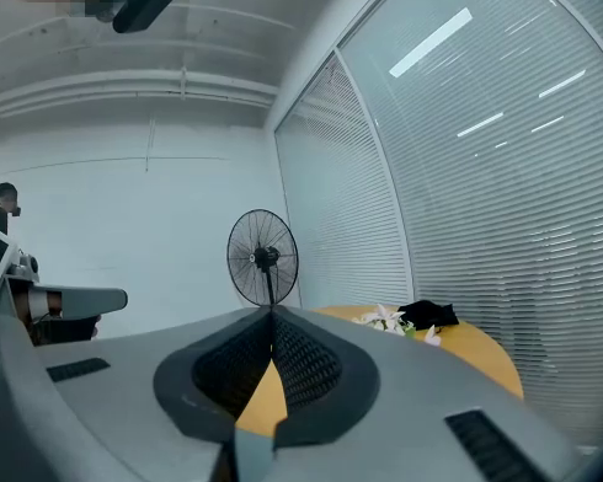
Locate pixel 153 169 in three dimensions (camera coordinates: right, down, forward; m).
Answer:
(-1.500, -0.702, 1.419)

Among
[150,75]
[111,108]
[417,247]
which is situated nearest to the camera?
[417,247]

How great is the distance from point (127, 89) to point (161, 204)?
1271 millimetres

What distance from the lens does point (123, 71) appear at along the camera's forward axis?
0.769 meters

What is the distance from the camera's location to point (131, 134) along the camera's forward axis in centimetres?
129.4

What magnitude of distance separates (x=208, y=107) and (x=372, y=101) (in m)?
2.048

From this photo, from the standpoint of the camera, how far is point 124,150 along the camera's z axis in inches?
49.70

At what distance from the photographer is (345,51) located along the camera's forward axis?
34.87 inches

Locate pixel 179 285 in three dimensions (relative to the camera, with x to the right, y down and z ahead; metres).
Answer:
(-1.093, 0.446, 1.463)

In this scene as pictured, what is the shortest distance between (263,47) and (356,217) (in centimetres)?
256.1

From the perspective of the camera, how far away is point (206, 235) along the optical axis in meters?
1.639

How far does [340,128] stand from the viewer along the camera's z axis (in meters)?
1.110

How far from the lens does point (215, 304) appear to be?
160.9 cm

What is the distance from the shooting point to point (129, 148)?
1290mm

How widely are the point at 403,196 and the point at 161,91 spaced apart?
2.291 m

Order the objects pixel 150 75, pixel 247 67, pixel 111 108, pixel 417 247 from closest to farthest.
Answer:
pixel 417 247 < pixel 150 75 < pixel 111 108 < pixel 247 67

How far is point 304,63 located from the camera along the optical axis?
1233mm

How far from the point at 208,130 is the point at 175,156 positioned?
1.742 feet

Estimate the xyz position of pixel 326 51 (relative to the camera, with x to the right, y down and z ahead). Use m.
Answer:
(0.262, -1.437, 0.998)

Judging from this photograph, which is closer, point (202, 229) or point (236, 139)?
point (202, 229)

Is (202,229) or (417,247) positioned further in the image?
(202,229)

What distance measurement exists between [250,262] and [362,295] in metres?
0.894

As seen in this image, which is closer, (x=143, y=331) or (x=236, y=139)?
(x=143, y=331)
